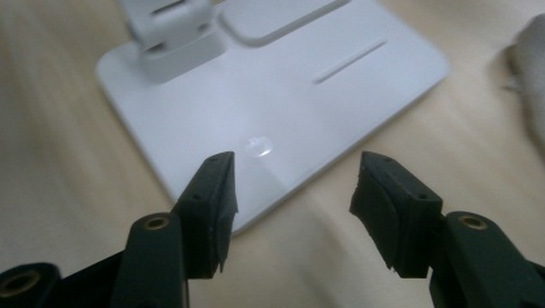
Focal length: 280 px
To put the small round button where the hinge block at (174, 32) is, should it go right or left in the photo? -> Left
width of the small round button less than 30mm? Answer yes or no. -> Yes
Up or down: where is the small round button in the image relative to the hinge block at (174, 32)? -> Down
